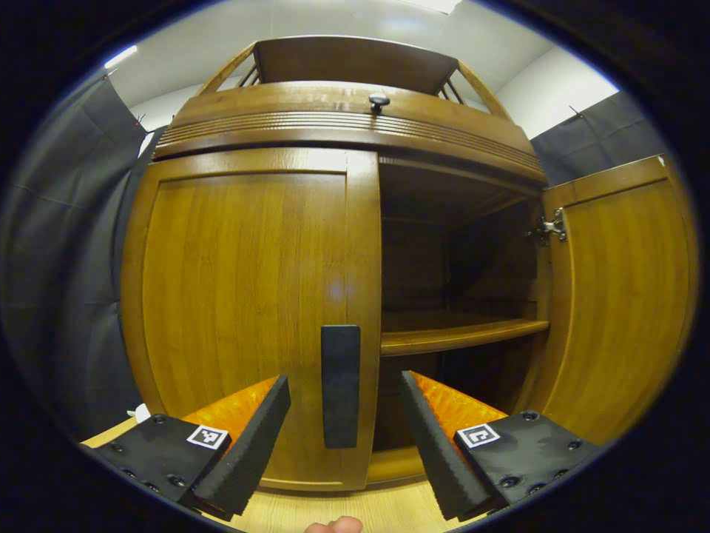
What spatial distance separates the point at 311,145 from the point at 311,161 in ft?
0.096

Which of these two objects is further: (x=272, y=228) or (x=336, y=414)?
(x=272, y=228)

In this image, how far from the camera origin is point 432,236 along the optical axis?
636 mm

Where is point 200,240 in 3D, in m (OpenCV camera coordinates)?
(-0.153, -0.030, 0.198)

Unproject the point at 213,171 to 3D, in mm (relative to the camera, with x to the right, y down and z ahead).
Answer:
(-153, -119, 205)

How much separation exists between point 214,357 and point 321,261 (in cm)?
15.5

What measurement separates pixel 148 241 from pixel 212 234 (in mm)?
85

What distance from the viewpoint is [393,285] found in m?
0.629

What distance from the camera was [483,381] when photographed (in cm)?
41.7

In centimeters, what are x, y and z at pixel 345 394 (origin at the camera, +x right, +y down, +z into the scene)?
(-0.7, 12.3, 17.3)

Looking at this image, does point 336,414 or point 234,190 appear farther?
point 234,190

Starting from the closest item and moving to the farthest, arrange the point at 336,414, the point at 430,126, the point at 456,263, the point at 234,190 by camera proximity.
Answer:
the point at 336,414, the point at 234,190, the point at 430,126, the point at 456,263

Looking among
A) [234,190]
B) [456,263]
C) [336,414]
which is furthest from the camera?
[456,263]

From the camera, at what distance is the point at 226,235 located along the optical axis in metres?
0.204

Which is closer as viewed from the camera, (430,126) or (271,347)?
(271,347)

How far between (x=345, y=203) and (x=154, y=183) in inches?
9.12

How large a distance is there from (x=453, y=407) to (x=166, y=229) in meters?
0.295

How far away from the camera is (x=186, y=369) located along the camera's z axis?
0.180 m

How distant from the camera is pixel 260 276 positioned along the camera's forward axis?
0.208 metres

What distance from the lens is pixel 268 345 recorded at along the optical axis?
0.662ft

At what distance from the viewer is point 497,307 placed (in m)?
0.413

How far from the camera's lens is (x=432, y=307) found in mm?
638

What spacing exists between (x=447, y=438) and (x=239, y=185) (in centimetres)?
27.6
